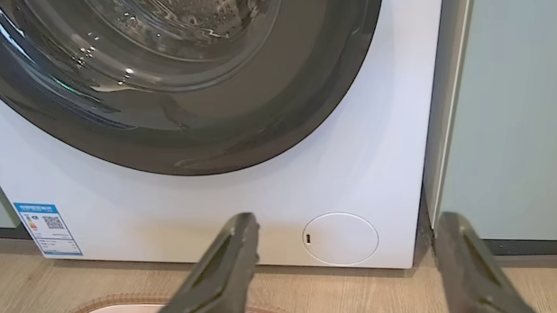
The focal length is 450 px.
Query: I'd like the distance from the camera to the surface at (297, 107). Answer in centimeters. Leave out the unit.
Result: 49.2
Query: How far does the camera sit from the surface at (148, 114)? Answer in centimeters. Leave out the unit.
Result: 55.9
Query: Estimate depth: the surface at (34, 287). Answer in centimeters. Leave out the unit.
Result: 78.1
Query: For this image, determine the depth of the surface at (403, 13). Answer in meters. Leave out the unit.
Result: 0.450
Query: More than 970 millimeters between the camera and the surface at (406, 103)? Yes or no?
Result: No
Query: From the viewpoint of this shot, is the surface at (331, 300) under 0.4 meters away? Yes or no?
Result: No
